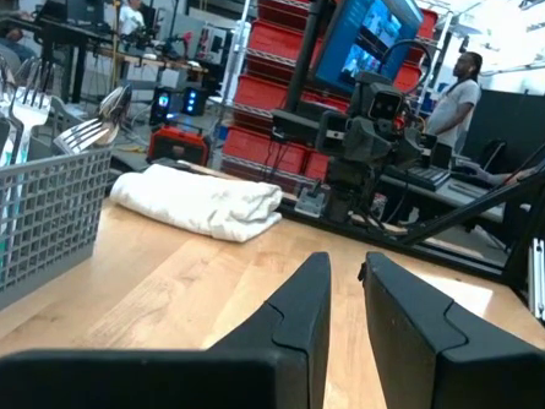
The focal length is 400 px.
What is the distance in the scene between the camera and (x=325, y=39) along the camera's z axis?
1.195 m

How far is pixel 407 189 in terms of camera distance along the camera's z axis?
1120 mm

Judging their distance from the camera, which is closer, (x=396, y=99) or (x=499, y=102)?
(x=396, y=99)

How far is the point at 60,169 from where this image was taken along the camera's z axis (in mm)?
364

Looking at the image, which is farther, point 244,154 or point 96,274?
point 244,154

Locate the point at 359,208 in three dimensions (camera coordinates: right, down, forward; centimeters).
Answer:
(17.6, 0.9, 79.0)

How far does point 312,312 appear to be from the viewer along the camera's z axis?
0.070 metres

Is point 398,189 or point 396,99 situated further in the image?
point 398,189

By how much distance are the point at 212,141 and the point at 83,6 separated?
1.687 meters

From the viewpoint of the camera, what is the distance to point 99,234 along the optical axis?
1.715ft

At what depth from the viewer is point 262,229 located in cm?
65.8

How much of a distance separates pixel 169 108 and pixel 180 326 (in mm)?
4594

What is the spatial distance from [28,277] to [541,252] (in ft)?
2.517

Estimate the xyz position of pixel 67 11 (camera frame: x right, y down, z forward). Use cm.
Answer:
(-180.6, -171.4, 367.1)

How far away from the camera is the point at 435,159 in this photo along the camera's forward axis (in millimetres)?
612

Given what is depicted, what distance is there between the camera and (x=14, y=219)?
0.331 metres

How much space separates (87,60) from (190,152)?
143.9cm
